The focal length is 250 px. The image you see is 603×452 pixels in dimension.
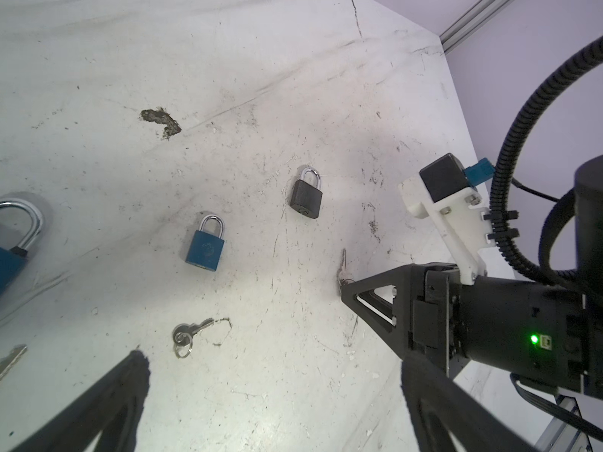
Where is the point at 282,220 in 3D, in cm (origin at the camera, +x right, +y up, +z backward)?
(-2.0, 0.5, -25.3)

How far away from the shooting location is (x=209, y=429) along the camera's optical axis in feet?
0.59

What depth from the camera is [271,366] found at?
0.21 meters

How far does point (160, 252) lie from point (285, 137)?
0.17 m

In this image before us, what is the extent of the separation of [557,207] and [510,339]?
77 millimetres

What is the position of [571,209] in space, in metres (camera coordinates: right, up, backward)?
(0.135, 0.008, -0.142)

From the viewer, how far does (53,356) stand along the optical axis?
14.0cm

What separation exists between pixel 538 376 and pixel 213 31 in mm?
368

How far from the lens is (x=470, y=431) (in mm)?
69

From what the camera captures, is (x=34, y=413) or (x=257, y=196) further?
(x=257, y=196)

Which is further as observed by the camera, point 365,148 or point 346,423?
point 365,148

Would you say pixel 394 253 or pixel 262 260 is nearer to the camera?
pixel 262 260

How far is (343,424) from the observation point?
0.24 metres

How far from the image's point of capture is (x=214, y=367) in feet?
0.62

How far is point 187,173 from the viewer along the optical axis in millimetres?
209

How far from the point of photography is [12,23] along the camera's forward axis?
0.16 metres

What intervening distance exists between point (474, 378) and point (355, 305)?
256 millimetres

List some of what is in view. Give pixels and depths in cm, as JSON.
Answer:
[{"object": "dark scuff", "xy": [159, 121], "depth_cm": 20.5}, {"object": "small blue padlock", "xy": [205, 246], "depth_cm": 19.5}]
